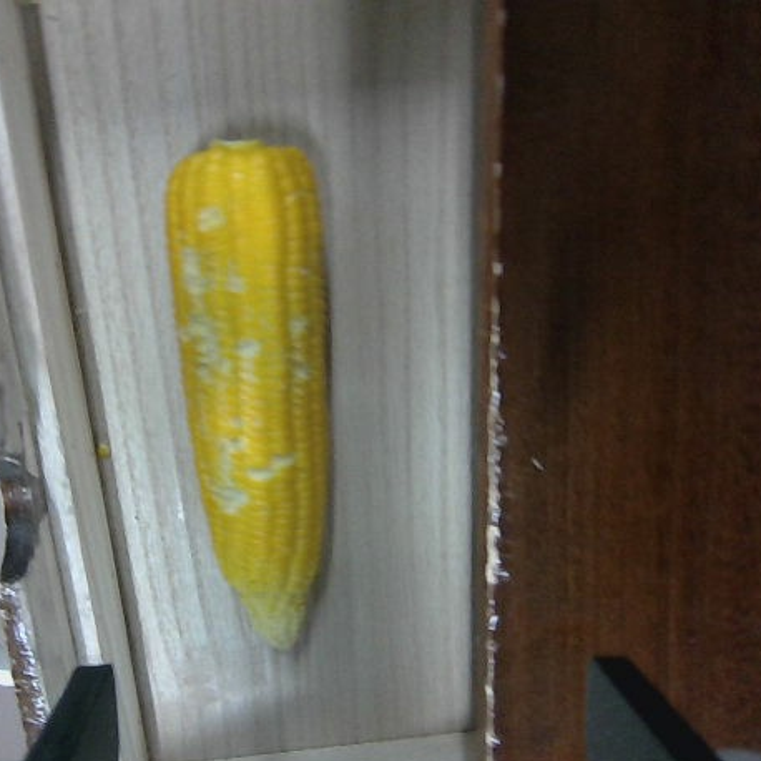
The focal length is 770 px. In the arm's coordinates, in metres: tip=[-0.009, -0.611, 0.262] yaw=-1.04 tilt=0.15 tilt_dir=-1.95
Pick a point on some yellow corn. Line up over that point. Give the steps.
Yellow corn: pixel (241, 198)
Where the gripper would land: (296, 503)
Error right in the image ≈ -0.016 m
Error up in the image ≈ 0.100 m
Image right, in the arm's axes = (cos(yaw), sin(yaw)) = (cos(-1.04), sin(-1.04)) = (0.506, -0.862)
Image up, in the arm's axes = (-sin(yaw), cos(yaw)) = (0.862, 0.506)
Move = error right * image right + error up * image up = -0.016 * (0.506, -0.862) + 0.100 * (0.862, 0.506) = (0.078, 0.064) m
Goal = tip + move = (-0.009, -0.611) + (0.078, 0.064) = (0.069, -0.547) m
Length of the move = sqrt(0.078^2 + 0.064^2) = 0.101 m
Lined up already (within 0.02 m)? 0.101 >= 0.02, so no
